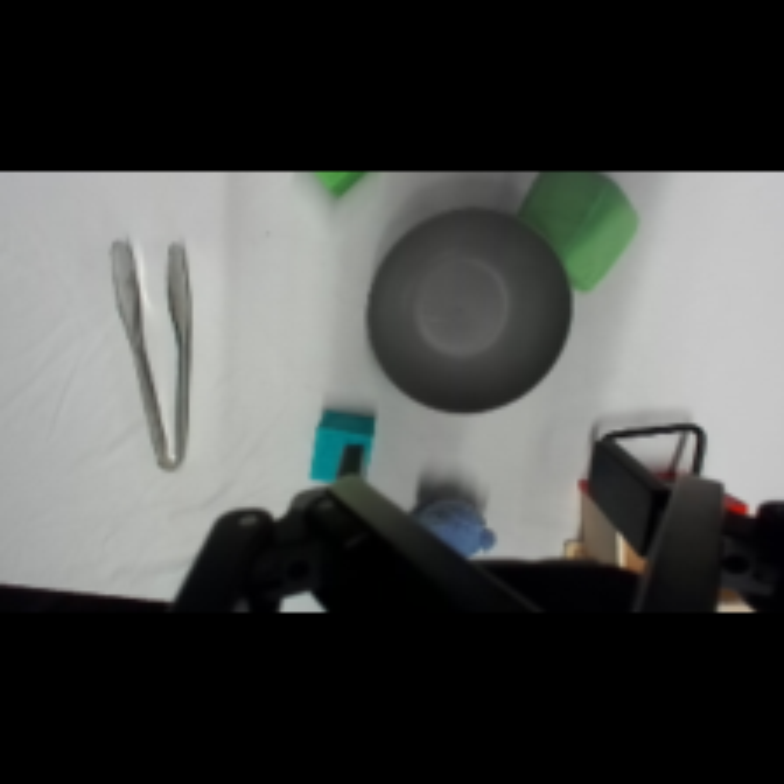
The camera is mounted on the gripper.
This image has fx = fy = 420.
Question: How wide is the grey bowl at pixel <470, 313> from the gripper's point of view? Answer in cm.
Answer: 17.6 cm.

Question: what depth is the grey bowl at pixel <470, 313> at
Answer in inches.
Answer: 16.5 in.

